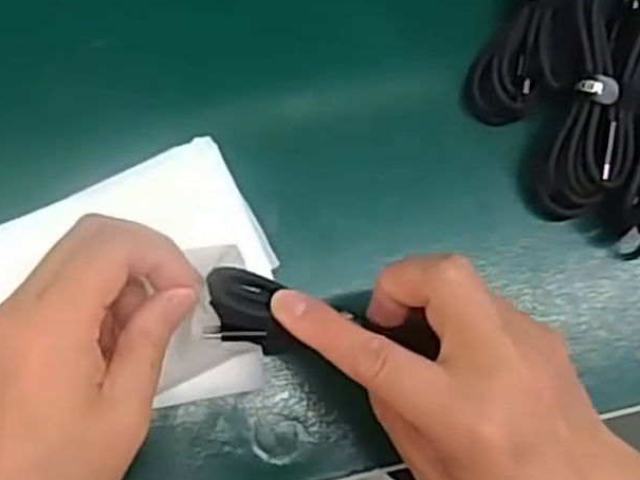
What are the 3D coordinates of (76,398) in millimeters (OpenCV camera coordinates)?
(-85, 55, 274)

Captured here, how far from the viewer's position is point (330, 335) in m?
0.300

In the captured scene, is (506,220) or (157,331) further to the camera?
(506,220)

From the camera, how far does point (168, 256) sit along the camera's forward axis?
313 millimetres

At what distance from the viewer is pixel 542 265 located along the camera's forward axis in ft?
1.278

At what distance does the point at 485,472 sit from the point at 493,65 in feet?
0.628

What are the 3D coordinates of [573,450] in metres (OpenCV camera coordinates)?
(0.094, 0.079, 0.309)

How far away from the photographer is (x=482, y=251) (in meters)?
0.385

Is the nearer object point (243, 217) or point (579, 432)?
point (579, 432)

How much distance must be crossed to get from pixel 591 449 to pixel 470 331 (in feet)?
0.260

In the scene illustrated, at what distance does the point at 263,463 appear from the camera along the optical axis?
1.159 ft

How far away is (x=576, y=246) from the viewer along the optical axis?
0.397 metres

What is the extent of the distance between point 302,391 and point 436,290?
3.86 inches

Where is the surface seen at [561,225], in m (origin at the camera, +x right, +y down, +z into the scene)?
(0.114, -0.006, 0.401)

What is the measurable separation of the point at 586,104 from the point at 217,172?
0.168 m

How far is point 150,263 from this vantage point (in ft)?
0.991

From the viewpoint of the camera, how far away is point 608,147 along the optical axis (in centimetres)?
37.7

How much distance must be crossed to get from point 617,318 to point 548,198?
0.213 feet

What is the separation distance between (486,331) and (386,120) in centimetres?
24.9

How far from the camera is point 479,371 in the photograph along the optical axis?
28.3 centimetres
